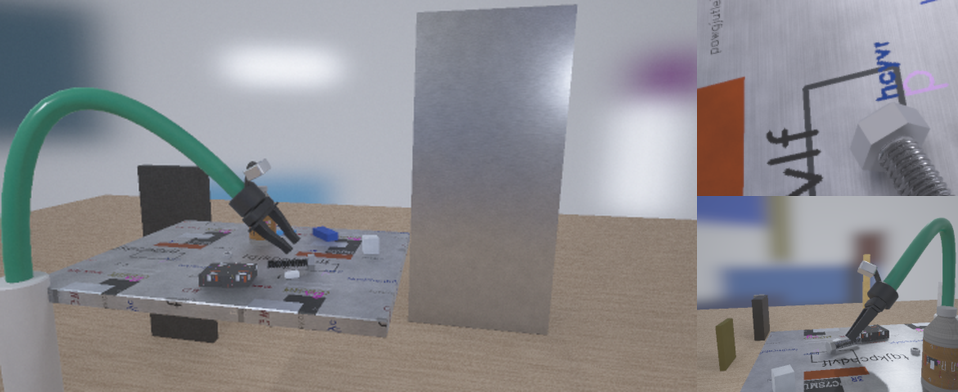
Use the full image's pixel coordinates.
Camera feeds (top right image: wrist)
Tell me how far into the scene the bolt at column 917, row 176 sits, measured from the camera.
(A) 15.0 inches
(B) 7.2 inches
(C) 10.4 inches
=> (B) 7.2 inches
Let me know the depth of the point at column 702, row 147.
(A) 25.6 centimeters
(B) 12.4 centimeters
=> (A) 25.6 centimeters
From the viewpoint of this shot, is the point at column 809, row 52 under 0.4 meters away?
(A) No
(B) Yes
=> (B) Yes
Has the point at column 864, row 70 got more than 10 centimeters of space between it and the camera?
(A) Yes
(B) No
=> (A) Yes
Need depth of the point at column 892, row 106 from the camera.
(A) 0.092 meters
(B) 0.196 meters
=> (B) 0.196 meters
